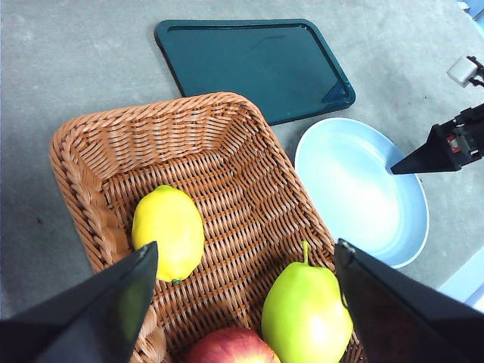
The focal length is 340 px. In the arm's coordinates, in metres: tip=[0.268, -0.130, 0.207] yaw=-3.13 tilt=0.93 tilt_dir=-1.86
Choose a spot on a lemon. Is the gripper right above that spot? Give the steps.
Lemon: at (169, 232)
Going straight down, the gripper lands at: (164, 319)
Gap right in the image ≈ -0.012 m
Gap up in the image ≈ 0.054 m
Image right, in the arm's axes = (cos(yaw), sin(yaw)) = (cos(-3.13), sin(-3.13)) = (-1.000, -0.012)
Image up, in the arm's axes = (-sin(yaw), cos(yaw)) = (0.012, -1.000)
Move = gap right × image right + gap up × image up = -0.012 × (-1.000, -0.012) + 0.054 × (0.012, -1.000) = (0.013, -0.054) m
New position = tip + move = (0.268, -0.130) + (0.013, -0.054) = (0.281, -0.184) m
Length of the move = √(0.013² + (-0.054)²) = 0.056 m
Lined up (within 0.02 m)? 0.056 ≥ 0.02, so no
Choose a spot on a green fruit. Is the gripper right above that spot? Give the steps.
Green fruit: at (307, 314)
Going straight down, the gripper lands at: (164, 319)
Gap right in the image ≈ 0.097 m
Gap up in the image ≈ -0.001 m
Image right, in the arm's axes = (cos(yaw), sin(yaw)) = (cos(-3.13), sin(-3.13)) = (-1.000, -0.012)
Image up, in the arm's axes = (-sin(yaw), cos(yaw)) = (0.012, -1.000)
Move = gap right × image right + gap up × image up = 0.097 × (-1.000, -0.012) + (-0.001) × (0.012, -1.000) = (-0.097, 0.000) m
New position = tip + move = (0.268, -0.130) + (-0.097, 0.000) = (0.171, -0.130) m
Length of the move = √((-0.097)² + 0.000²) = 0.097 m
Lined up (within 0.02 m)? 0.097 ≥ 0.02, so no
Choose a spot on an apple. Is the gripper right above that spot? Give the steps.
Apple: at (231, 345)
Going straight down, the gripper lands at: (164, 319)
Gap right in the image ≈ 0.041 m
Gap up in the image ≈ -0.022 m
Image right, in the arm's axes = (cos(yaw), sin(yaw)) = (cos(-3.13), sin(-3.13)) = (-1.000, -0.012)
Image up, in the arm's axes = (-sin(yaw), cos(yaw)) = (0.012, -1.000)
Move = gap right × image right + gap up × image up = 0.041 × (-1.000, -0.012) + (-0.022) × (0.012, -1.000) = (-0.041, 0.022) m
New position = tip + move = (0.268, -0.130) + (-0.041, 0.022) = (0.227, -0.108) m
Length of the move = √((-0.041)² + 0.022²) = 0.047 m
Lined up (within 0.02 m)? 0.047 ≥ 0.02, so no
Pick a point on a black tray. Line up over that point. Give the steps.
Black tray: at (252, 63)
Going straight down, the gripper lands at: (164, 319)
Gap right in the image ≈ 0.081 m
Gap up in the image ≈ 0.328 m
Image right, in the arm's axes = (cos(yaw), sin(yaw)) = (cos(-3.13), sin(-3.13)) = (-1.000, -0.012)
Image up, in the arm's axes = (-sin(yaw), cos(yaw)) = (0.012, -1.000)
Move = gap right × image right + gap up × image up = 0.081 × (-1.000, -0.012) + 0.328 × (0.012, -1.000) = (-0.077, -0.329) m
New position = tip + move = (0.268, -0.130) + (-0.077, -0.329) = (0.191, -0.459) m
Length of the move = √((-0.077)² + (-0.329)²) = 0.338 m
Lined up to begin with (within 0.02 m)? 0.338 ≥ 0.02, so no
